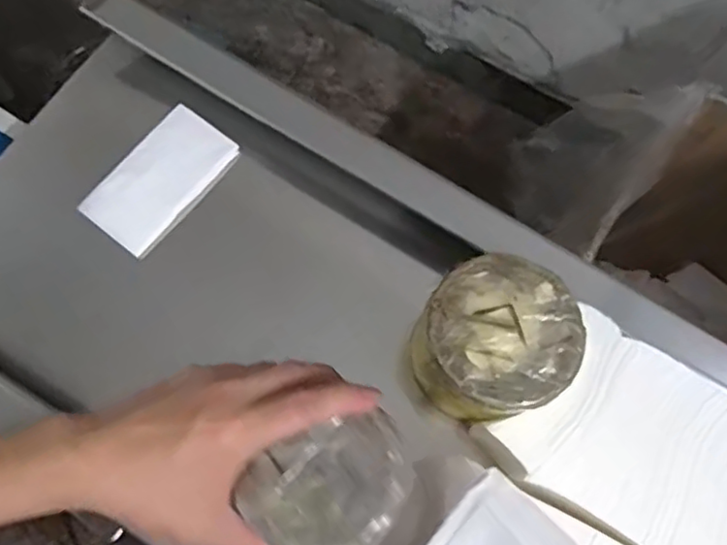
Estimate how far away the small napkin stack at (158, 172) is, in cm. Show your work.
Edge pixels: (214, 126), (108, 236)
Real size ≈ 12.0 cm
Apparent size = √((214 - 108)² + (236 - 126)²) = 153 px
Focal length ≈ 660 px
Distance = focal length × real size / apparent size = 660 × 12.0 / 153 = 51.8 cm
